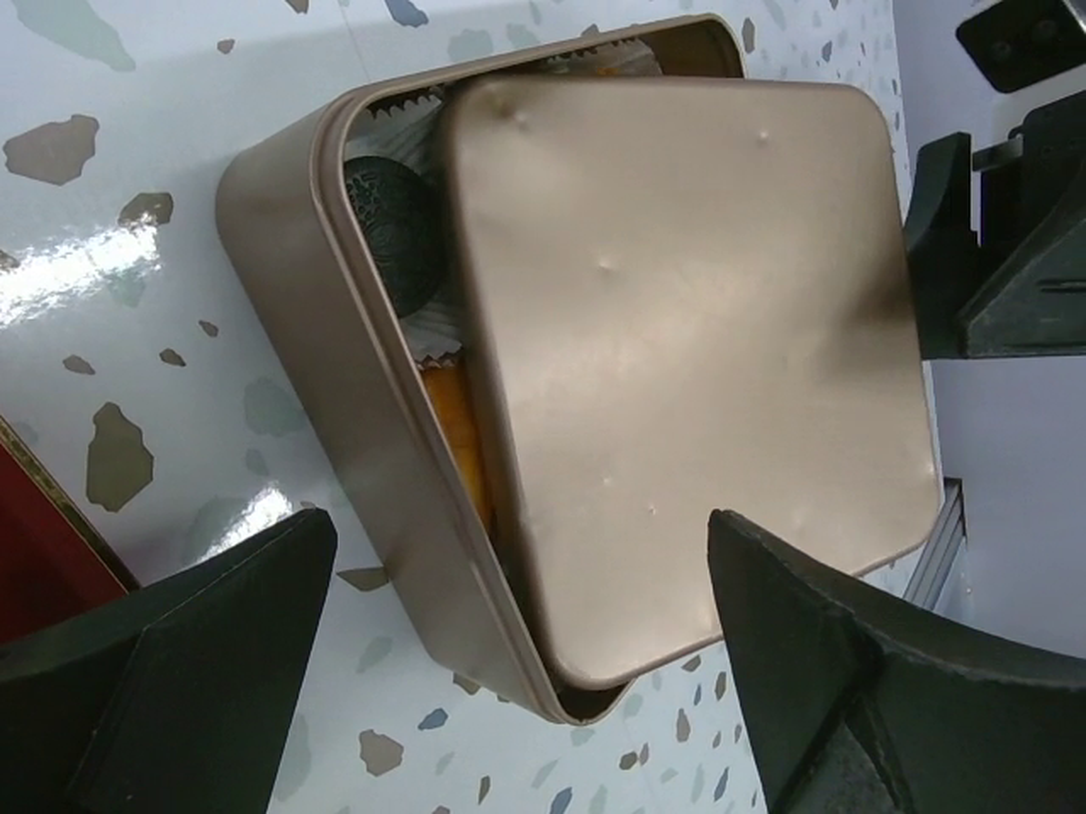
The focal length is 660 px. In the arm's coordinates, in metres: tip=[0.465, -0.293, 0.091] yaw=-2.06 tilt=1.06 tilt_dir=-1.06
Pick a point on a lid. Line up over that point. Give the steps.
Lid: at (696, 348)
Where the gripper would land: (457, 509)
Gap right in the picture ~ 0.071 m
Gap up in the picture ~ 0.043 m
Picture right, in the arm's axes = (cos(yaw), sin(yaw)) = (cos(-2.06), sin(-2.06)) = (-0.470, -0.883)
Picture up, in the arm's axes = (-sin(yaw), cos(yaw)) = (0.883, -0.470)
Move = gap right * picture right + gap up * picture up = 0.071 * (-0.470, -0.883) + 0.043 * (0.883, -0.470) = (0.005, -0.083) m
New position = tip + move = (0.465, -0.293) + (0.005, -0.083) = (0.470, -0.376) m
Distance to move = sqrt(0.005**2 + (-0.083)**2) = 0.083 m
Lined up before moving (within 0.02 m)? 0.083 >= 0.02, so no
